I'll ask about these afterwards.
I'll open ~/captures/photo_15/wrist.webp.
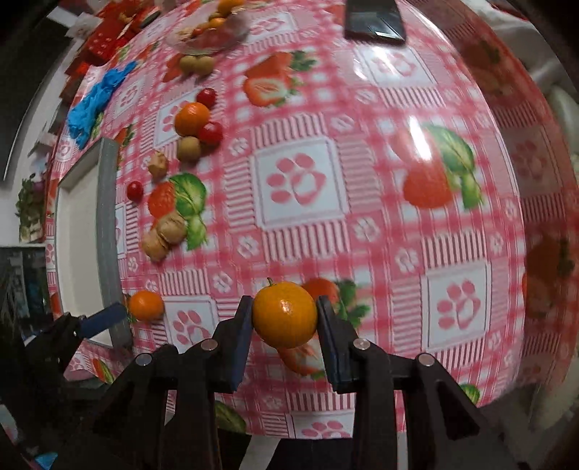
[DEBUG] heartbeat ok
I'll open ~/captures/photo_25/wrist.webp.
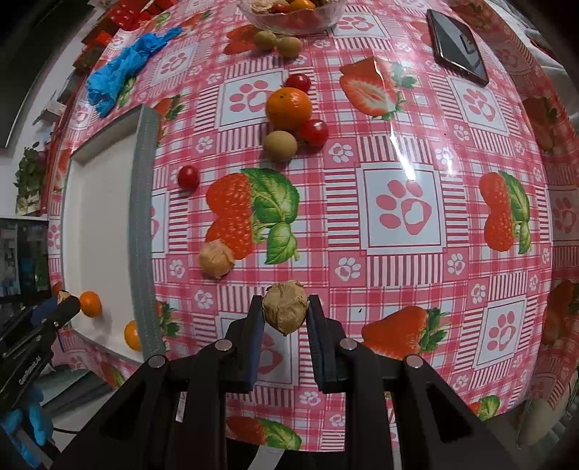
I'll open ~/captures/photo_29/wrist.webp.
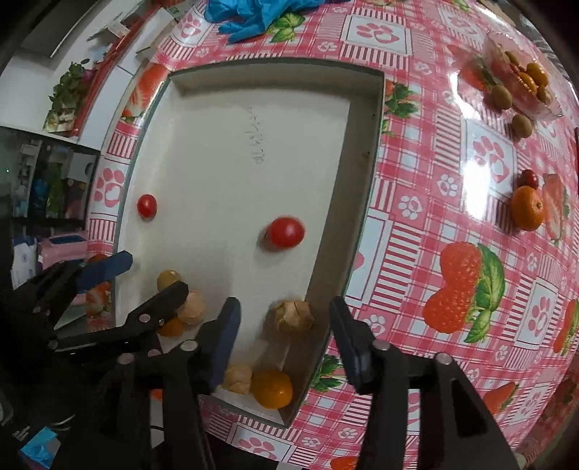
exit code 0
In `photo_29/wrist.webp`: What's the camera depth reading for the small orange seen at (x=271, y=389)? 14.8 centimeters
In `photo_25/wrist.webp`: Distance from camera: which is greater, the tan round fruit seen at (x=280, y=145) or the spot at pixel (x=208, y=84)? The spot at pixel (x=208, y=84)
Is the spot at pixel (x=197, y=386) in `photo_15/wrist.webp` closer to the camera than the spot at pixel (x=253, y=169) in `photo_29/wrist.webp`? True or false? True
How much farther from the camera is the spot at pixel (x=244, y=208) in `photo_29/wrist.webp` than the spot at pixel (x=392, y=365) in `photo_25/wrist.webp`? 10.8 centimeters
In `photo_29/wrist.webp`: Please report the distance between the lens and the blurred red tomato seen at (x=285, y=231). 14.9 centimeters
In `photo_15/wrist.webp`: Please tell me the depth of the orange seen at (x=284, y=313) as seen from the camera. 9.4 centimeters
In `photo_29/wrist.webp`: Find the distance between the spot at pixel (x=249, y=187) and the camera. 17.4 centimeters
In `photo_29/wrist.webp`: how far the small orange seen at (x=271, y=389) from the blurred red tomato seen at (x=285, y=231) 12.1 centimeters
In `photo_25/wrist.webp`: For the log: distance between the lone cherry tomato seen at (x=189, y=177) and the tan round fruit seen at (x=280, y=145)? 8.8 centimeters
